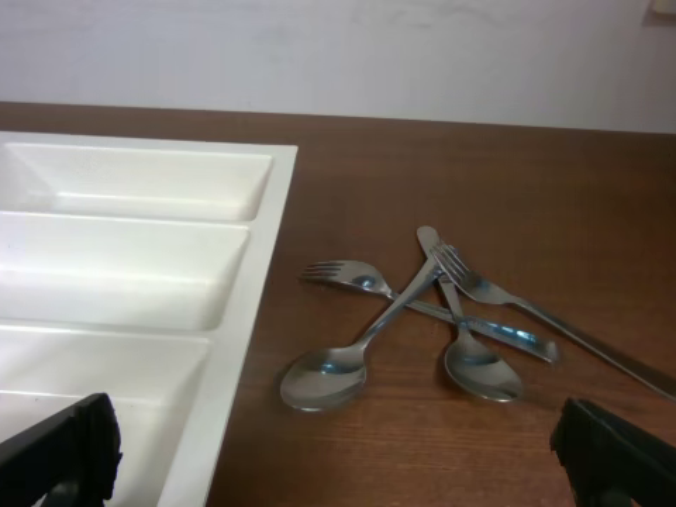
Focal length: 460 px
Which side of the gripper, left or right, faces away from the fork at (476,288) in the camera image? left
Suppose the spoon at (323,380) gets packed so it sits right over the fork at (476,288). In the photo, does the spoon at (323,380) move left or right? right
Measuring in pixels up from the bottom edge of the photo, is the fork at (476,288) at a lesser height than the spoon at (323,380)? no
